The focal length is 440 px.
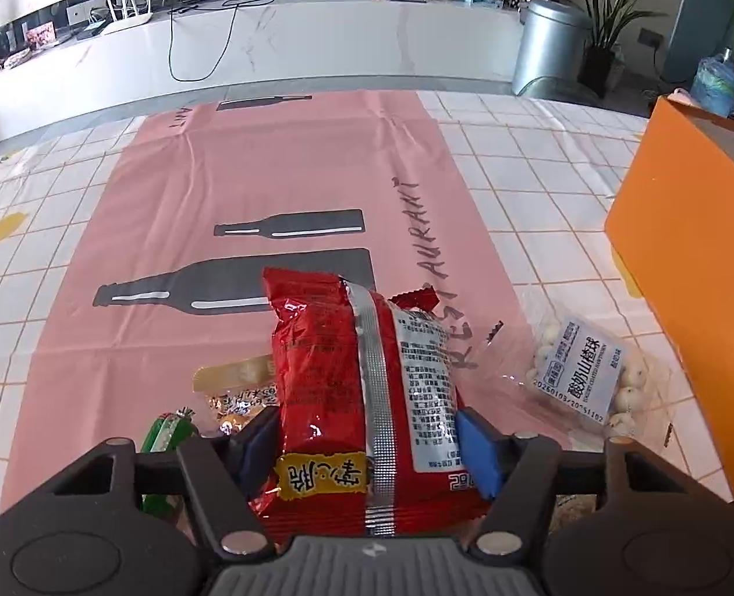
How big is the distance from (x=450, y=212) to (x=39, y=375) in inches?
11.30

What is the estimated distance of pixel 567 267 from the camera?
266 millimetres

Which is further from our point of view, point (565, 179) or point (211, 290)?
point (565, 179)

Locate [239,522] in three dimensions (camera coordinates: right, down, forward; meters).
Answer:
(-0.022, 0.037, 0.063)

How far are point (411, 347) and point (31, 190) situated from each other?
0.396 metres

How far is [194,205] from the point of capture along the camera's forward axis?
29.3 centimetres

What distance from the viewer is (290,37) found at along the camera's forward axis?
4.351ft

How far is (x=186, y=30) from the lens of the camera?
1.217 m

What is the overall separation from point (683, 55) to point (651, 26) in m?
0.302

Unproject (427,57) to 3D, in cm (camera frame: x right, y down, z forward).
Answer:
(22.5, -91.3, 145.3)

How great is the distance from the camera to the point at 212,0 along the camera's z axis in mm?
1311

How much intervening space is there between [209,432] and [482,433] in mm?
128

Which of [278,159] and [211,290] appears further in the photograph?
[278,159]

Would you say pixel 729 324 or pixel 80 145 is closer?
pixel 729 324

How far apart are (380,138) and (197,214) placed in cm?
16.9

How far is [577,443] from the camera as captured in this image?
0.186m

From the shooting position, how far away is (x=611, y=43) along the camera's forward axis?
57.48 inches

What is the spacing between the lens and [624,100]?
5.325ft

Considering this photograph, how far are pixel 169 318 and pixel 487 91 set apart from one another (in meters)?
1.586

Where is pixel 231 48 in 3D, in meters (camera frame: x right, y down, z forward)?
(-0.484, -0.894, 1.309)

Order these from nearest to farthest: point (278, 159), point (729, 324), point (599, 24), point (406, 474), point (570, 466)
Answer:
point (570, 466) < point (406, 474) < point (729, 324) < point (278, 159) < point (599, 24)

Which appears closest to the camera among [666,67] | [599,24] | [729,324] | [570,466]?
[570,466]

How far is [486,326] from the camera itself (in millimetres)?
231
